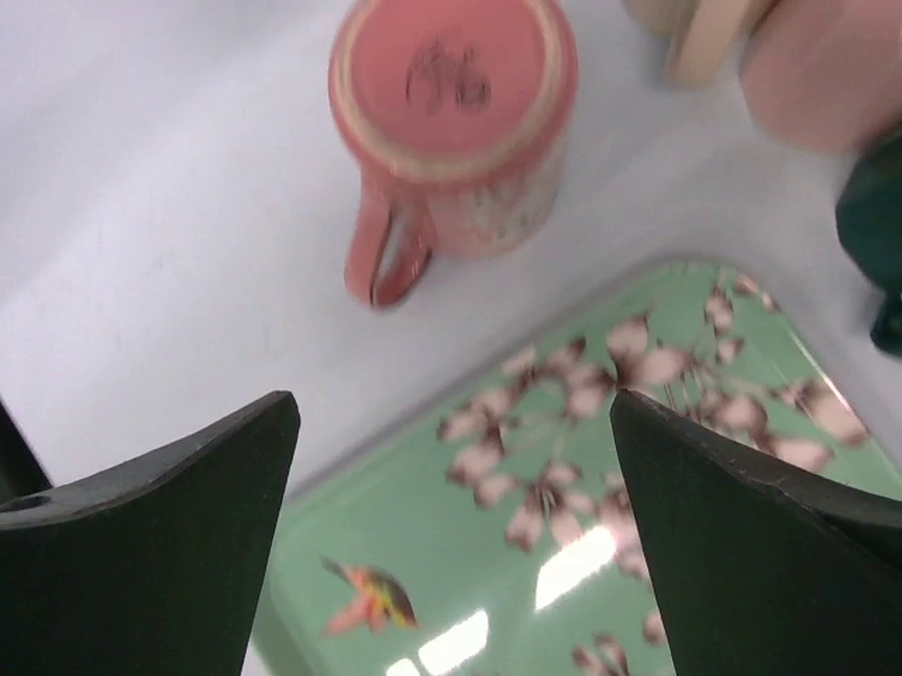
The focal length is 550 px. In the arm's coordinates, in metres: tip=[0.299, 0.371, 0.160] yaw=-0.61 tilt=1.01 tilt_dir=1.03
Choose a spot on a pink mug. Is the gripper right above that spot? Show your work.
Pink mug: at (453, 92)
Spot straight below the gripper: (486, 404)
Error right in the image ≈ -0.003 m
Error up in the image ≈ 0.103 m
Image right, in the arm's axes = (cos(yaw), sin(yaw)) = (cos(-0.61), sin(-0.61)) = (0.820, -0.573)
Image up, in the arm's axes = (-sin(yaw), cos(yaw)) = (0.573, 0.820)
Move = error right × image right + error up × image up = -0.003 × (0.820, -0.573) + 0.103 × (0.573, 0.820) = (0.057, 0.086) m
New position = tip + move = (0.299, 0.371) + (0.057, 0.086) = (0.356, 0.457) m
Distance to move = √(0.057² + 0.086²) = 0.103 m
Lined up (within 0.02 m)? 0.103 ≥ 0.02, so no
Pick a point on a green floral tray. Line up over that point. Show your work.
Green floral tray: at (474, 549)
Spot straight below the gripper: (486, 404)
Error right in the image ≈ -0.008 m
Error up in the image ≈ -0.075 m
Image right, in the arm's axes = (cos(yaw), sin(yaw)) = (cos(-0.61), sin(-0.61)) = (0.820, -0.573)
Image up, in the arm's axes = (-sin(yaw), cos(yaw)) = (0.573, 0.820)
Move = error right × image right + error up × image up = -0.008 × (0.820, -0.573) + (-0.075) × (0.573, 0.820) = (-0.050, -0.057) m
New position = tip + move = (0.299, 0.371) + (-0.050, -0.057) = (0.249, 0.314) m
Distance to move = √((-0.050)² + (-0.057)²) = 0.076 m
Lined up to begin with (within 0.02 m)? 0.076 ≥ 0.02, so no
